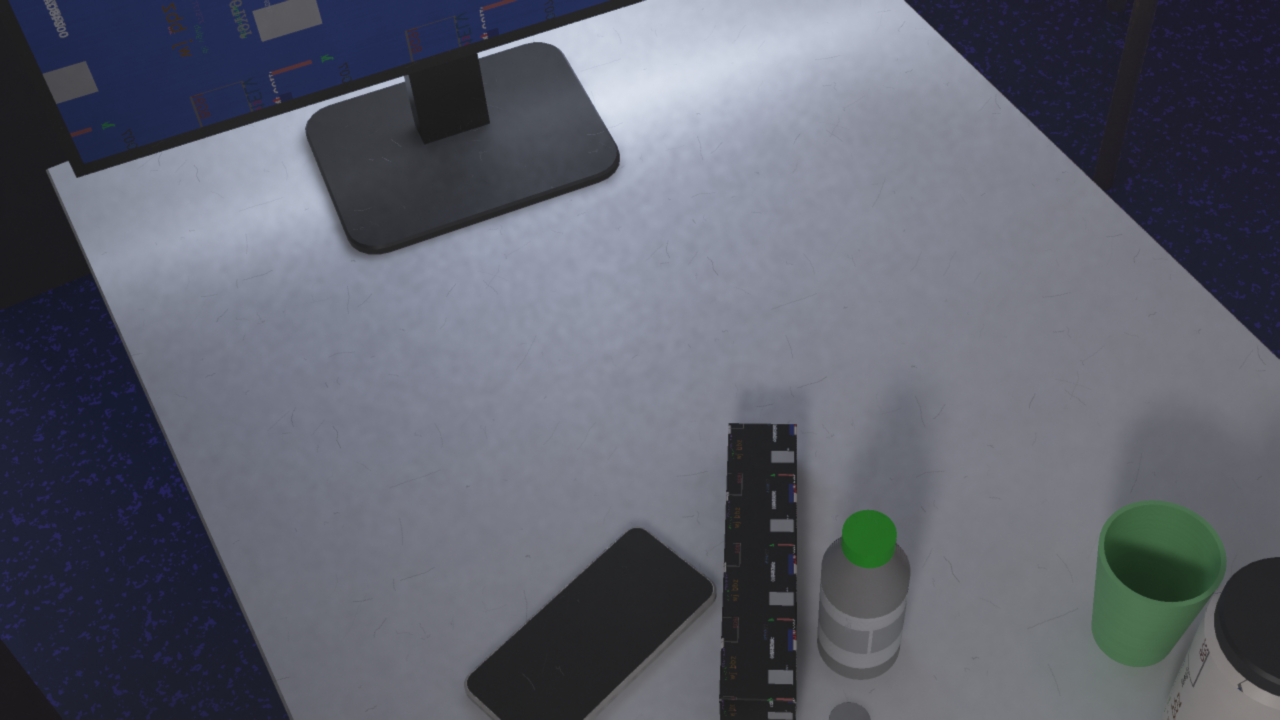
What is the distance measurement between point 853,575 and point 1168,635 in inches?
7.50

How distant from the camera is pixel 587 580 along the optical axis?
101.1cm

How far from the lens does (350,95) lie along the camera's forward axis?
4.319 feet

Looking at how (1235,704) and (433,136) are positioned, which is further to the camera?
(433,136)

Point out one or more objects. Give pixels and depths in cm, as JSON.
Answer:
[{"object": "phone", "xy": [593, 634], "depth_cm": 98.8}, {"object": "monitor", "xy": [321, 51], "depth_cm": 114.6}]

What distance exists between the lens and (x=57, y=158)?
207.4cm

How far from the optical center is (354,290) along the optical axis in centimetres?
118.4

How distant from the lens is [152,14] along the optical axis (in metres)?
1.071

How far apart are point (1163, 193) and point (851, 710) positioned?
145.9cm

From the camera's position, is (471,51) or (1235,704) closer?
(1235,704)

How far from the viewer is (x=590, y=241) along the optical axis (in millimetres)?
1201

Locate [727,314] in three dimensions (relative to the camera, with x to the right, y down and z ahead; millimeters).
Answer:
(63, -33, 1149)

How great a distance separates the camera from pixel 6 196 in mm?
2076

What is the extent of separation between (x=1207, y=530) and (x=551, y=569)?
0.398 m

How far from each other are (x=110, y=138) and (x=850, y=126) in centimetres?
55.4

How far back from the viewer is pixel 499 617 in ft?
3.307

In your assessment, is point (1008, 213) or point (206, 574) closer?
point (1008, 213)

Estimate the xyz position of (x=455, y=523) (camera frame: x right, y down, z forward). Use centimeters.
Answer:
(-12.1, 10.7, 105.3)
